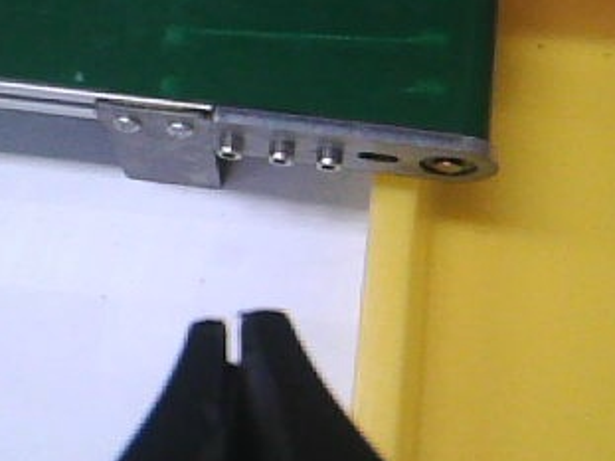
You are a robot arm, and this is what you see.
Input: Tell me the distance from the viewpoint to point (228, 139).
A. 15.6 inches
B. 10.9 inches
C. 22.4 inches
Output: B
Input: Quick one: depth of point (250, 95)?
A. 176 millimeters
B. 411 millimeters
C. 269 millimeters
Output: C
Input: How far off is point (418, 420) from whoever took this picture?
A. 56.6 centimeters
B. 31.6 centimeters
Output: B
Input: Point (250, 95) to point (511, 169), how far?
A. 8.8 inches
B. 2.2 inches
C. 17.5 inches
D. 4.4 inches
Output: D
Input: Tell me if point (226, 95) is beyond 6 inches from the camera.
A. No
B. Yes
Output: B
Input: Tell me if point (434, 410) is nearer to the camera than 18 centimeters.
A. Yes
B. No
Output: B
